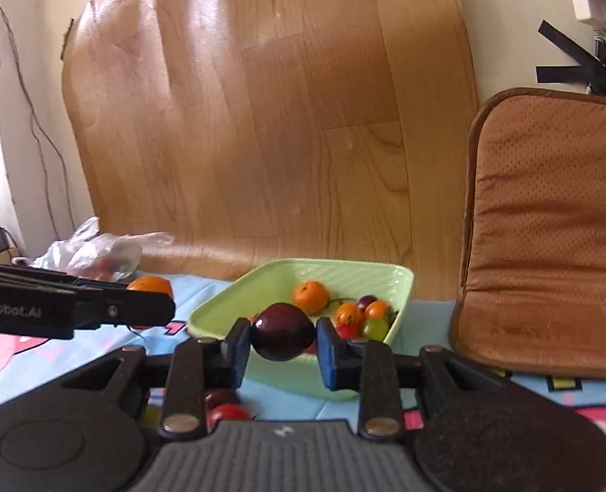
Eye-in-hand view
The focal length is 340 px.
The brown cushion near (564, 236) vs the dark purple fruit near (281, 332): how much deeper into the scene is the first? Estimated 157 millimeters.
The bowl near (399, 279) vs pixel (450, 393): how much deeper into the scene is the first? Estimated 272 millimeters.
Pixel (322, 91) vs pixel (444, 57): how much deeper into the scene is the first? Estimated 73 millimeters.
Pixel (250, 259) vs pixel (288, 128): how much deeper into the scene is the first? Estimated 111 millimeters.
